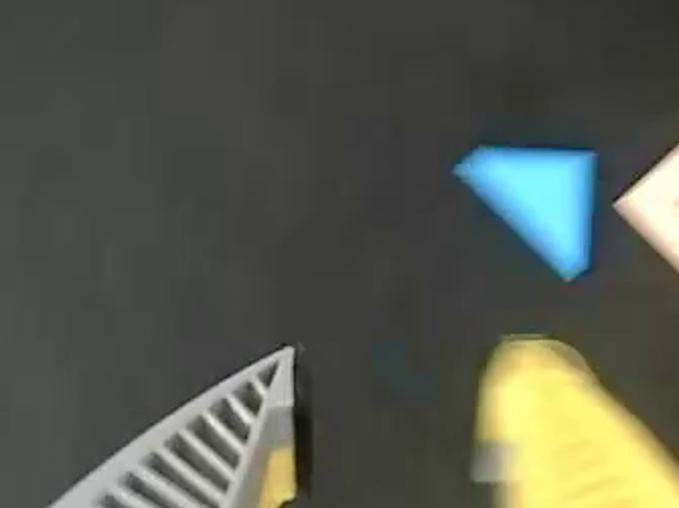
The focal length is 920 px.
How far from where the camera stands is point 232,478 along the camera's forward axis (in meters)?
0.10

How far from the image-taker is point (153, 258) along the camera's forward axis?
310 millimetres

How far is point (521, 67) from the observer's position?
0.27m

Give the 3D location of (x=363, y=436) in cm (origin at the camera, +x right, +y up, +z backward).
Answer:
(0.8, -5.8, -29.3)

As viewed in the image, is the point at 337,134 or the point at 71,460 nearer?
the point at 337,134

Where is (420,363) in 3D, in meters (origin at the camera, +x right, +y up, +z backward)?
(0.025, -0.034, -0.284)

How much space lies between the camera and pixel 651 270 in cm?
26.0

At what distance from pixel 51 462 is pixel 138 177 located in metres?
0.11

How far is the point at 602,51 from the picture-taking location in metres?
0.26

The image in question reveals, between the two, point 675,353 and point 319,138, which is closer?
point 675,353

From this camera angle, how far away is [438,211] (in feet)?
0.91

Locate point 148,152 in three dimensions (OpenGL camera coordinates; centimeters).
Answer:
(-6.3, 3.4, -30.6)

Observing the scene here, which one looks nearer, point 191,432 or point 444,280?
point 191,432

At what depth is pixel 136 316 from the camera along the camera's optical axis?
0.32 metres

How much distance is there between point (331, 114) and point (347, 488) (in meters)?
0.12

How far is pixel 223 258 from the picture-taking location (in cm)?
30.2

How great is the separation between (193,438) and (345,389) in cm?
18.9

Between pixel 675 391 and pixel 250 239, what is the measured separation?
137 millimetres

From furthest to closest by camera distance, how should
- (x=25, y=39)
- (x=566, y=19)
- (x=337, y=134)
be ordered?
(x=25, y=39), (x=337, y=134), (x=566, y=19)

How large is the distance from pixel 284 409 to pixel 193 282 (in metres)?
0.20

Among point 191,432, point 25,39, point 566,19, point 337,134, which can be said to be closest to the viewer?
point 191,432

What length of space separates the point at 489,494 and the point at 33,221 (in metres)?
0.18

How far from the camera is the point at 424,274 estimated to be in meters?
0.28
